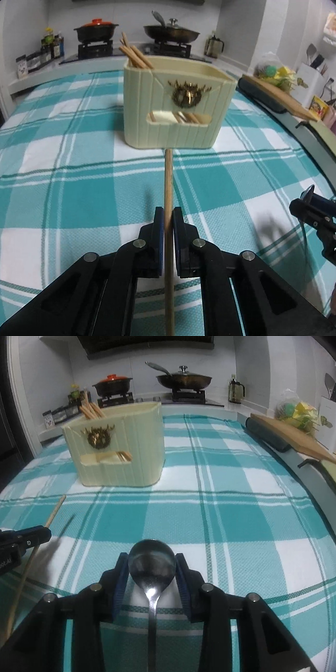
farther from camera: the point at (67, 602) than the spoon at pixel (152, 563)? No
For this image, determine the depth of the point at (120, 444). The camera is 0.211 m from the point at (120, 444).
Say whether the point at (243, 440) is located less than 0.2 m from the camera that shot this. No
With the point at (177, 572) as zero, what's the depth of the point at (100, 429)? It's 0.090 m farther away.
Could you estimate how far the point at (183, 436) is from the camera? Depth: 0.434 m.
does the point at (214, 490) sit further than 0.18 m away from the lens Yes
